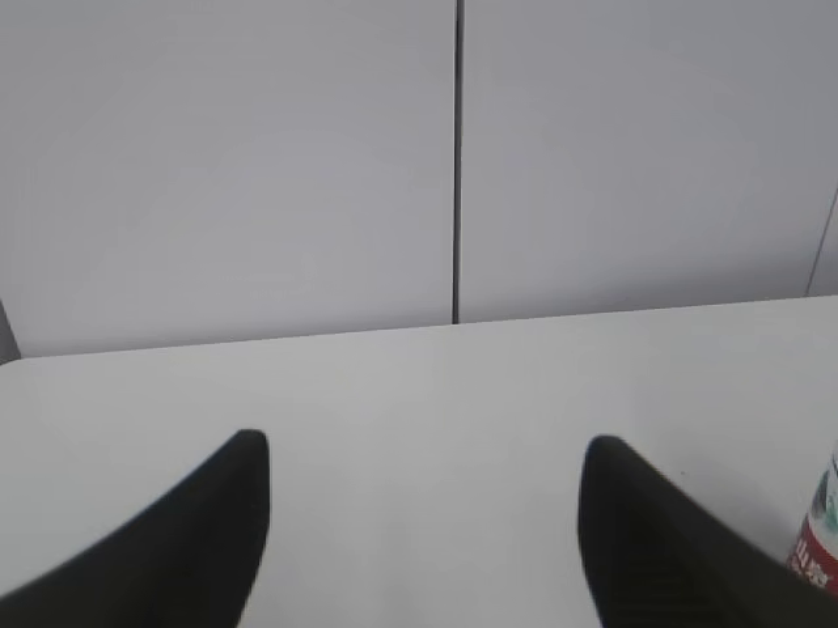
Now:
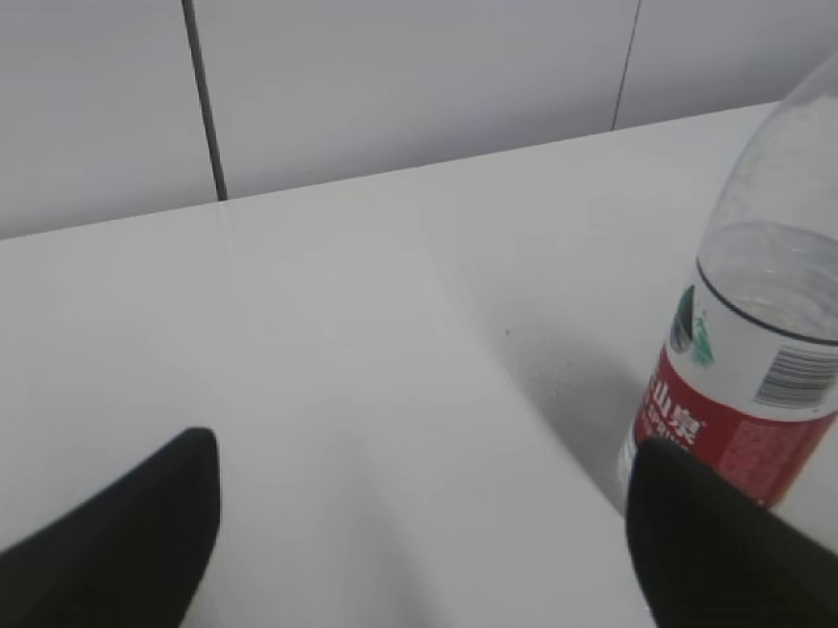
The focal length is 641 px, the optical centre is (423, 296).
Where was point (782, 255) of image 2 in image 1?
out of view
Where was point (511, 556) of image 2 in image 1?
out of view
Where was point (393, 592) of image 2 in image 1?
out of view
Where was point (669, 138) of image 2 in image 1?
out of view
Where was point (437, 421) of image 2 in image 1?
hidden
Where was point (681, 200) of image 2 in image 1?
out of view
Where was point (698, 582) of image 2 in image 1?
on the gripper
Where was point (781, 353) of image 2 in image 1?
out of view
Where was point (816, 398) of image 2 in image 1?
out of view
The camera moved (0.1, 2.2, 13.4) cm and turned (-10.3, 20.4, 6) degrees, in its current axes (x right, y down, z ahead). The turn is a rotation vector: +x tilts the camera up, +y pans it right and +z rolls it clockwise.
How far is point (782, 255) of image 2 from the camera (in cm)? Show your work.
Same point in image 1: out of view, so can't triangulate
Depth by eye: about 20.0 cm
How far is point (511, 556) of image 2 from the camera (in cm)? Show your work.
Same point in image 1: out of view, so can't triangulate
Depth by eye: about 27.9 cm
